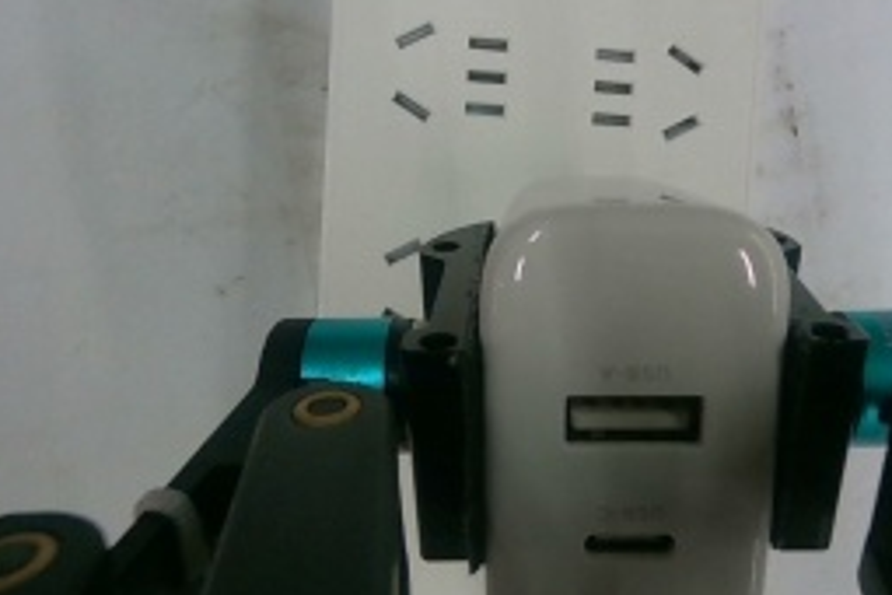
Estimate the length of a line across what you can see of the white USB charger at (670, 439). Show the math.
Physical size ≈ 3.2 cm
Edges: (487, 439), (774, 439)
Size in the image = 774 − 487 = 287 px
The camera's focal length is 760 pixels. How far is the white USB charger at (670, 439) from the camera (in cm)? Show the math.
Distance = focal length × physical size / size in the image = 760 × 3.2 / 287 = 8.5 cm
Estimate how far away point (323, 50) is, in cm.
17.4
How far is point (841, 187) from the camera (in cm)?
18.8
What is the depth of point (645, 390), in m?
0.083
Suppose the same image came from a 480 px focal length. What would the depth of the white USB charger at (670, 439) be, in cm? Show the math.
Distance = focal length × physical size / size in the image = 480 × 3.2 / 287 = 5.4 cm
